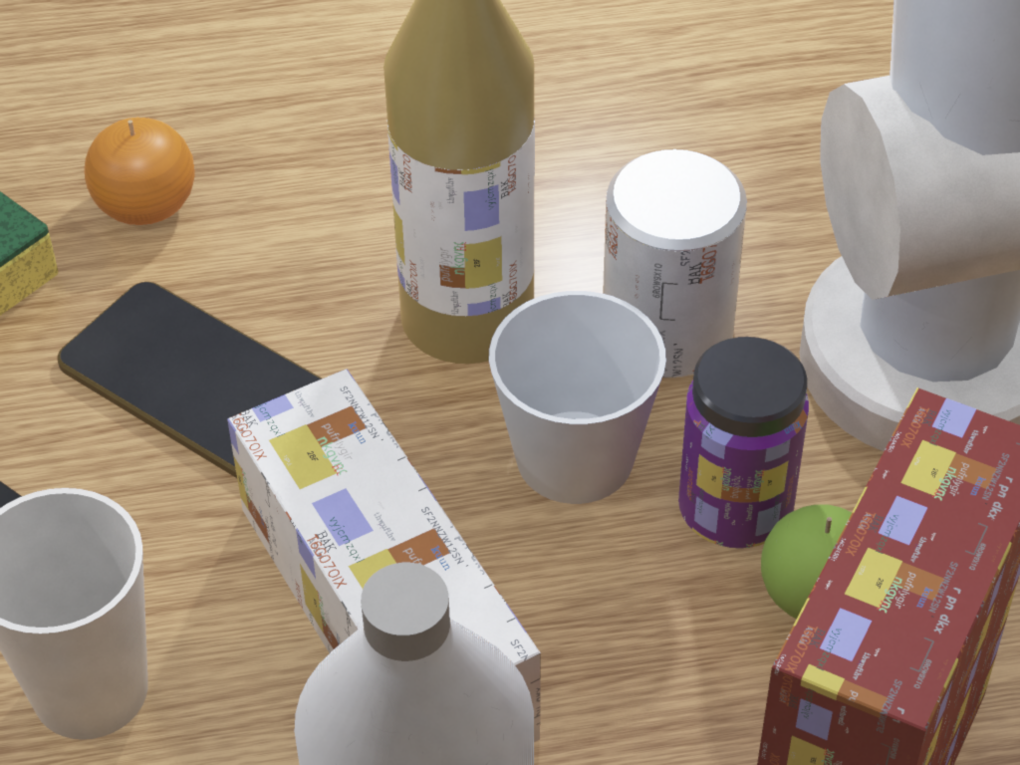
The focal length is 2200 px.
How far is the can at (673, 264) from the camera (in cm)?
122.1
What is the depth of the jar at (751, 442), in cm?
109.1
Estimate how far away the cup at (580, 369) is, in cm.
116.4
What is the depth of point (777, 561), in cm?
108.5
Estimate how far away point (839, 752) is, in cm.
87.8
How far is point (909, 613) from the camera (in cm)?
87.3
